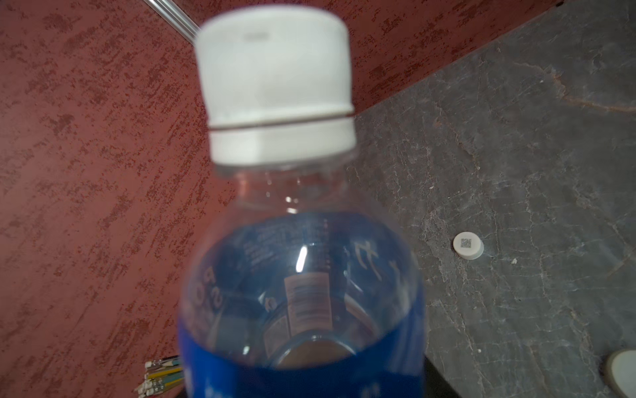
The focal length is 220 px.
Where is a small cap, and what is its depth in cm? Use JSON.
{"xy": [467, 242], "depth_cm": 27.4}
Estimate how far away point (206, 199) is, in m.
0.565
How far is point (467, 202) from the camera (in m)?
0.307
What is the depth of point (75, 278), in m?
0.384
